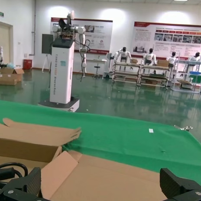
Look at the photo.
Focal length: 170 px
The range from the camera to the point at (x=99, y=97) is fourteen feet.
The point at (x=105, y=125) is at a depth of two feet.
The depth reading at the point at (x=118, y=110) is eleven feet.
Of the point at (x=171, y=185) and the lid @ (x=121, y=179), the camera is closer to the point at (x=171, y=185).
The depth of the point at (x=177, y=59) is nineteen feet.
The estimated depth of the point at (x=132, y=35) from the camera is twenty-one feet.
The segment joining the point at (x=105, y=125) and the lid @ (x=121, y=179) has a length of one foot.
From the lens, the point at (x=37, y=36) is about twenty-two feet away.
